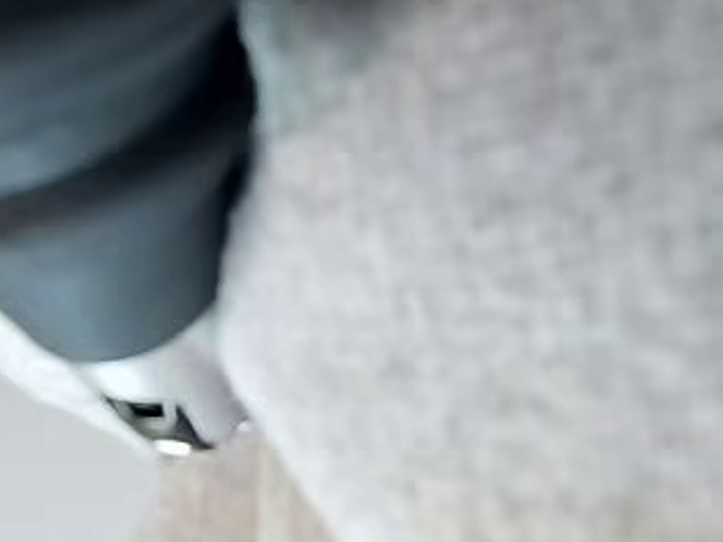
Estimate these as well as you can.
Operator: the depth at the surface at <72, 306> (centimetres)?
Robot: Roughly 7.2 cm.
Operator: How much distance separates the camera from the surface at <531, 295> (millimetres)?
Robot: Estimated at 65 mm.
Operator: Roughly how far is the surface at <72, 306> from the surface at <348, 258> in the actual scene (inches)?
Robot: Somewhere around 1.2 in.
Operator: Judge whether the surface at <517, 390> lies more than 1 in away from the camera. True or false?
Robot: true
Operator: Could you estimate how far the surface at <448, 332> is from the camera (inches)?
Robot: It's 2.8 in away.
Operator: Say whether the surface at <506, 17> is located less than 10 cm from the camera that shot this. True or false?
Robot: true
